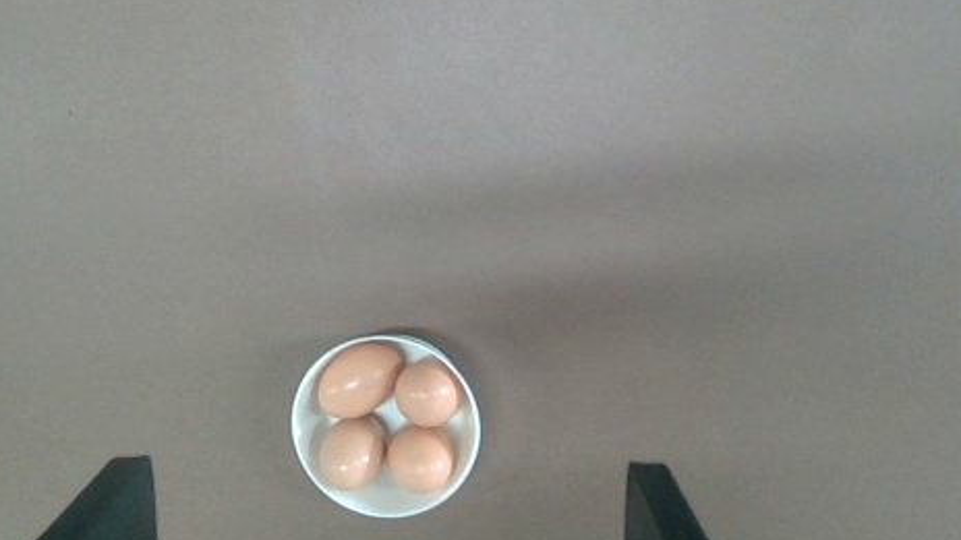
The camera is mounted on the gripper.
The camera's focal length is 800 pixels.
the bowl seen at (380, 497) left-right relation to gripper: Left.
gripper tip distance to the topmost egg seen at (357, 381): 354 millimetres.
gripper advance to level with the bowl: 333 millimetres.
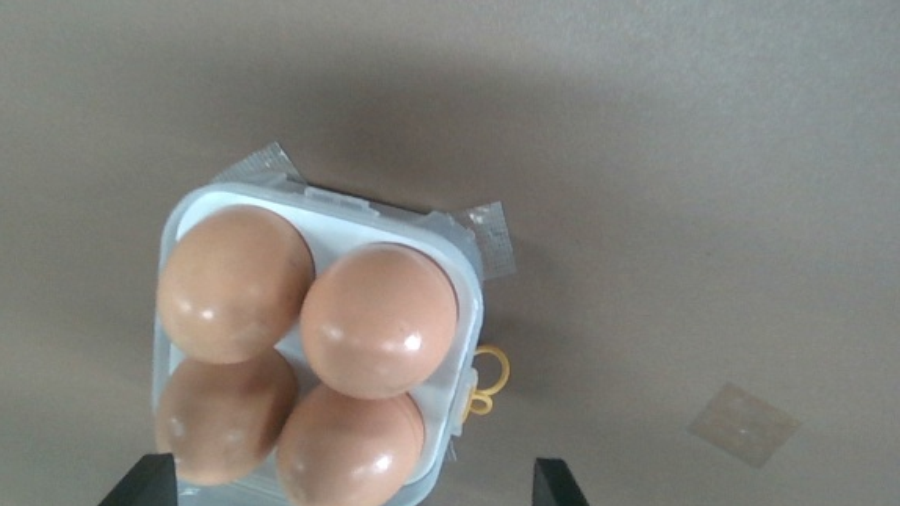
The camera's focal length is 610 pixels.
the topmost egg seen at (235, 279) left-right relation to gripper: Left.
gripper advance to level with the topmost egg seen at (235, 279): 10 millimetres.
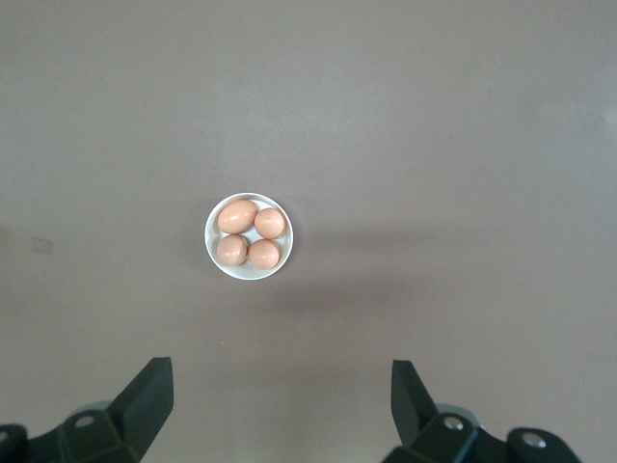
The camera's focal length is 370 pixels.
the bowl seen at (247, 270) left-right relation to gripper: Left.
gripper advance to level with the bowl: 354 millimetres.
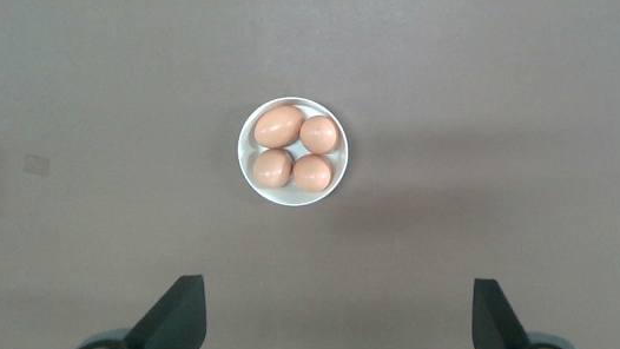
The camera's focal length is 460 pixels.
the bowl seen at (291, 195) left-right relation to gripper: Left.
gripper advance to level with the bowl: 338 millimetres.
